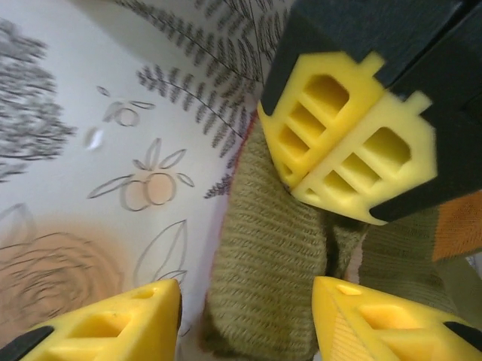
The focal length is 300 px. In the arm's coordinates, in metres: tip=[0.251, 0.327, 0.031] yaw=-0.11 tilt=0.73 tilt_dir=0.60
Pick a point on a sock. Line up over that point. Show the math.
Sock: at (263, 249)
Where the gripper would land: (247, 292)
Error right in the image ≈ 0.007 m
Error up in the image ≈ 0.013 m
Image right, in the arm's axes = (cos(yaw), sin(yaw)) = (cos(-0.11), sin(-0.11)) = (0.994, -0.110)
Image up, in the arm's axes = (-sin(yaw), cos(yaw)) = (0.110, 0.994)
Move = error right × image right + error up × image up = 0.007 × (0.994, -0.110) + 0.013 × (0.110, 0.994) = (0.008, 0.012) m
Target = tip + move = (0.251, 0.327) + (0.008, 0.012) = (0.259, 0.339) m
Distance to move = √(0.008² + 0.012²) = 0.014 m
Already lined up (within 0.02 m)? 0.014 < 0.02, so yes
